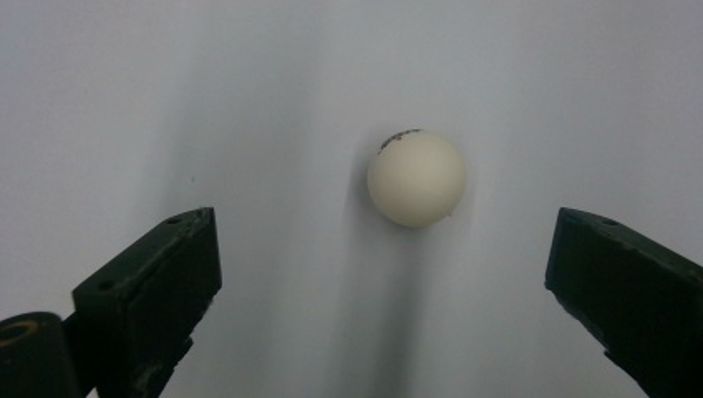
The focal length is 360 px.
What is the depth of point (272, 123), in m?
0.179
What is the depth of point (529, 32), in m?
0.174
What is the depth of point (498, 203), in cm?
16.5
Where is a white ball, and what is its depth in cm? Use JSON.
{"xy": [416, 168], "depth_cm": 13.3}
